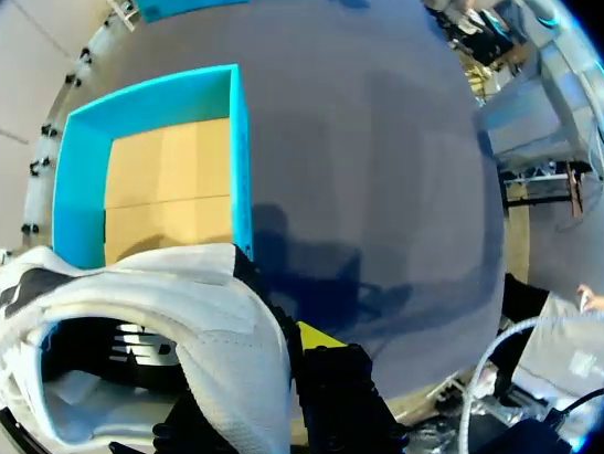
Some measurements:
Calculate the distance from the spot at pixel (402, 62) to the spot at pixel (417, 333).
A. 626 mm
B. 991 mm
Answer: A. 626 mm
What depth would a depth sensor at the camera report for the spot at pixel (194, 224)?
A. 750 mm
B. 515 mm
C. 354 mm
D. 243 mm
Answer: C. 354 mm
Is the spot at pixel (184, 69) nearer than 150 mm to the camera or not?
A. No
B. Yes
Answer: A. No
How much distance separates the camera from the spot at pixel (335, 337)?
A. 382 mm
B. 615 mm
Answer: A. 382 mm
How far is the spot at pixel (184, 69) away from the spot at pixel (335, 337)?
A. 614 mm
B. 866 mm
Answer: A. 614 mm
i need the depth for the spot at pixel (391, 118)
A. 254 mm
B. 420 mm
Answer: B. 420 mm
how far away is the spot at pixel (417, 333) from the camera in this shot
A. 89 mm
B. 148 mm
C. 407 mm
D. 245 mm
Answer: C. 407 mm
